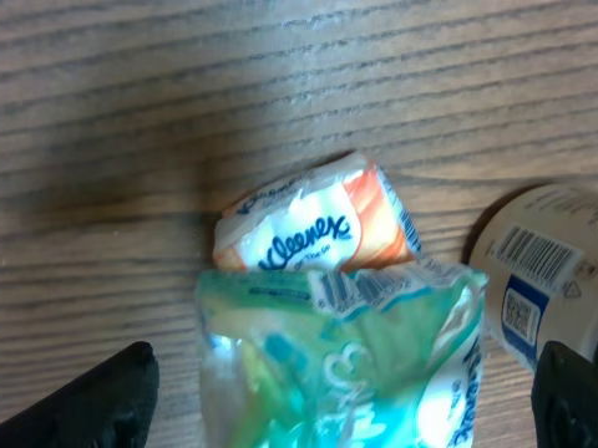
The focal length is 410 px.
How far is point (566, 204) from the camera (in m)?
0.128
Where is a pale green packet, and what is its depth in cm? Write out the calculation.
Pixel: (341, 360)
Edge pixels: (204, 355), (479, 352)
Size in the image = √((479 − 204)² + (355 − 352)²) = 275 px
Physical size ≈ 6.7 cm
Distance from the camera = focal length × physical size / size in the image = 410 × 6.7 / 275 = 10.0 cm
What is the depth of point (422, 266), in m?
0.111
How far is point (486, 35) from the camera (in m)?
0.132
